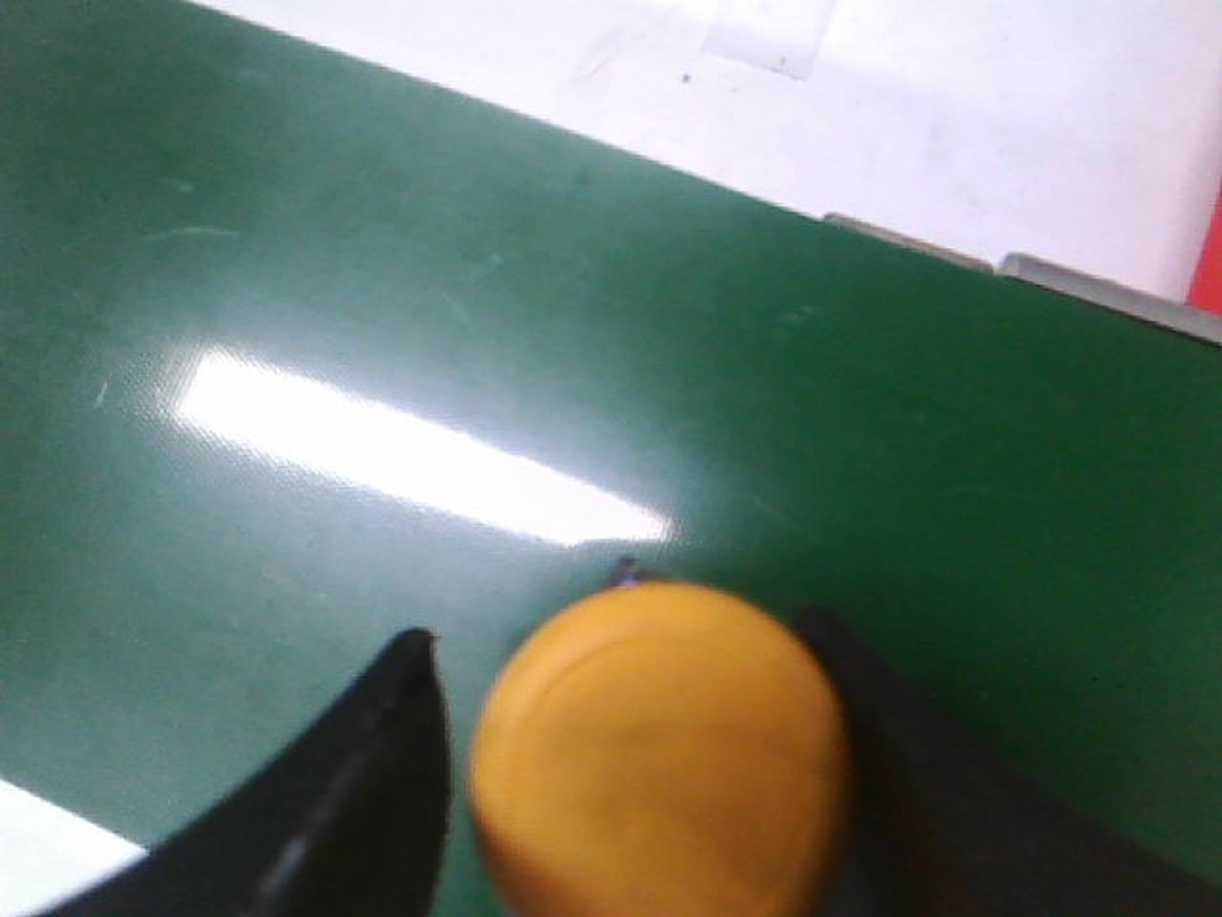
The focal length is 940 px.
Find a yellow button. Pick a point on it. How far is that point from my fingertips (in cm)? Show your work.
Where the fingertips would meet: at (628, 694), depth ≈ 11.7 cm
Yellow button: at (659, 755), depth ≈ 9.4 cm
Forward = object depth - fingertip depth = 9.4 - 11.7 = -2.3 cm
Right of the fingertips ≈ 0.2 cm
Down from the fingertips ≈ 0.0 cm
Total distance = √(forward² + right² + down²) = √((-2.3)² + 0.2² + 0.0²) = 2.3 cm
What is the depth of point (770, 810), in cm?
9.1
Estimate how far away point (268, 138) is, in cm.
18.5
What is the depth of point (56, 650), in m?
0.171
